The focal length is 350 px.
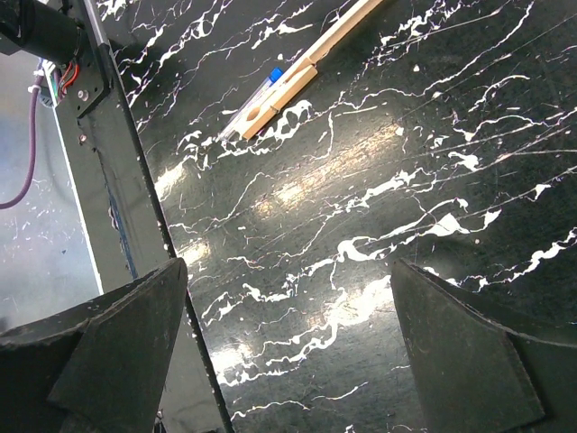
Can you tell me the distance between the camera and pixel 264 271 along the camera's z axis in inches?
12.81

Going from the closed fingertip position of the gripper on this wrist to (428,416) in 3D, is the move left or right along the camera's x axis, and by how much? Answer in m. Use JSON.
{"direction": "right", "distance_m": 0.045}

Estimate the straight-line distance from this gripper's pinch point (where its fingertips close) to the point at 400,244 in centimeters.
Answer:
14.6

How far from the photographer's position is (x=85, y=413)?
0.250 ft

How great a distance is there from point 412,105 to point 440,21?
0.212ft

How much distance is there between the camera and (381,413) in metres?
0.270

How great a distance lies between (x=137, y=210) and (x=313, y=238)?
22.5cm

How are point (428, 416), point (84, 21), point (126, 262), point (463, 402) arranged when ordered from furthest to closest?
1. point (84, 21)
2. point (126, 262)
3. point (428, 416)
4. point (463, 402)

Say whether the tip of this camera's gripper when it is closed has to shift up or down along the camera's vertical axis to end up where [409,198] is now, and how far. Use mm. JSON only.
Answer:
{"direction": "up", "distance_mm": 36}

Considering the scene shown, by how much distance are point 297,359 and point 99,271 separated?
28.0 cm

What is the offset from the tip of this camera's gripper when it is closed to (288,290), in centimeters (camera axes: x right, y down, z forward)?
(-0.2, 4.2, 16.4)

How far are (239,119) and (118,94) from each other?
0.670 feet

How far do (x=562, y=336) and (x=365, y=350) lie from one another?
0.224 m

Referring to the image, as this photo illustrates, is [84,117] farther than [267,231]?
Yes

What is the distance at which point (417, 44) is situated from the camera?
0.879 feet

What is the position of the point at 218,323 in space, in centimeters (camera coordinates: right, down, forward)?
(-7.3, 10.2, 34.8)

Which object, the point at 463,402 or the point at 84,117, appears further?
the point at 84,117

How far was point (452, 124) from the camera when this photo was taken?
0.255 metres

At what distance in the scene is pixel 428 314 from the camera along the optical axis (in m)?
0.107

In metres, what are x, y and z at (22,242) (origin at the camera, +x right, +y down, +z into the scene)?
(-0.405, 0.033, 0.525)

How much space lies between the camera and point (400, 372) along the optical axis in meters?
0.265

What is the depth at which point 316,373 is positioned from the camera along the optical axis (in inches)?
11.69

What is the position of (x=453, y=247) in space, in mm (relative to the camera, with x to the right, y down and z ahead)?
(116, 19, 251)

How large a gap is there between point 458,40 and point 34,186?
570 millimetres

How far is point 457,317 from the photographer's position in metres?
0.089

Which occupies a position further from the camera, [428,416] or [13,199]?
[13,199]

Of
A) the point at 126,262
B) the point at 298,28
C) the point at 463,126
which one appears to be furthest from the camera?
the point at 126,262
